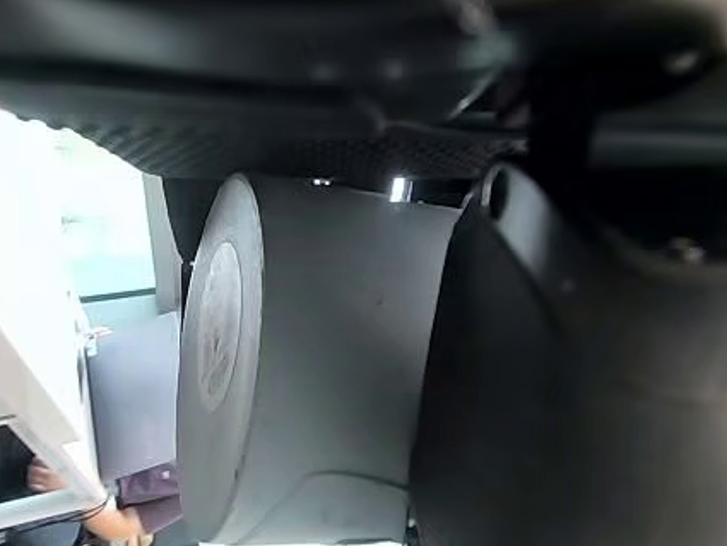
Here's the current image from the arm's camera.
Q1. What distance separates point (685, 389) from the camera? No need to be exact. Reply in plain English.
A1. The depth is 0.05 metres.

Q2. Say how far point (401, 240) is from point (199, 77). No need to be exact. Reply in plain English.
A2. Roughly 0.04 metres in a straight line.

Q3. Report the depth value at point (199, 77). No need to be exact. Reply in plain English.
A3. 0.05 metres, roughly.

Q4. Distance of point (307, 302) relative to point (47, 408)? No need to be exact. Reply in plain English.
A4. 0.54 metres or so.

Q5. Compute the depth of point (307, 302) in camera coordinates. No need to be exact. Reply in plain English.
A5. Somewhere near 0.07 metres.

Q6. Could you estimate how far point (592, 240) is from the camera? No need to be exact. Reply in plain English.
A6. 0.05 metres, roughly.

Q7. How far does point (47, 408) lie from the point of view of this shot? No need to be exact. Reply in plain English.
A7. Around 0.48 metres.

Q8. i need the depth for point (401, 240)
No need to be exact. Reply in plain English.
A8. I'd say 0.08 metres.

